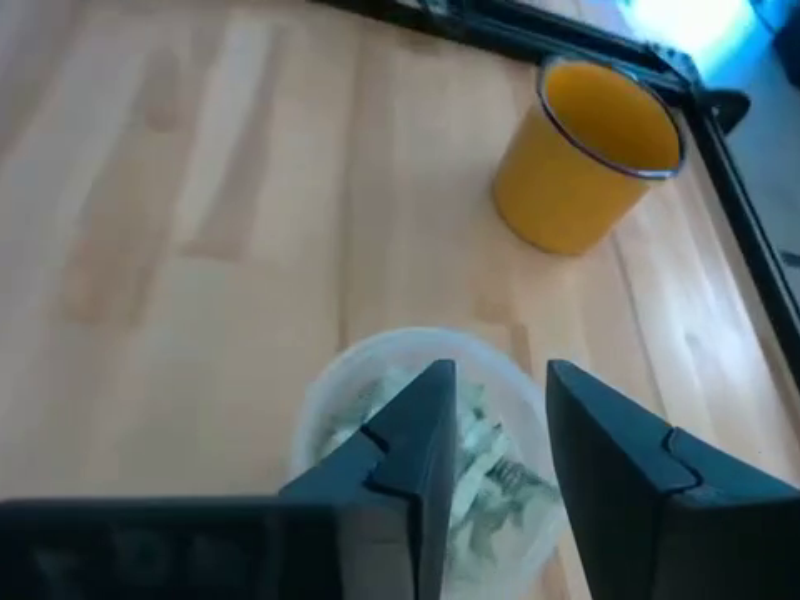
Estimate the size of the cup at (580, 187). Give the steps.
Physical span ≈ 13.4 cm
Edge pixels: (553, 252), (628, 75)
Apparent span = √((628 - 553)² + (252 - 75)²) = 192 px
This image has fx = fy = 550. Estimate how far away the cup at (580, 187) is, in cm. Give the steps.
Depth = focal length · physical span / apparent span = 550 · 13.4 / 192 = 38.4 cm
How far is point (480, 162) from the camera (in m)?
0.426
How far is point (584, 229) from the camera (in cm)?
37.5
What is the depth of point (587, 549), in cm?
8.5
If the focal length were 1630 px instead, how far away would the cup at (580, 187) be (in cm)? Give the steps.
Depth = focal length · physical span / apparent span = 1630 · 13.4 / 192 = 113.8 cm
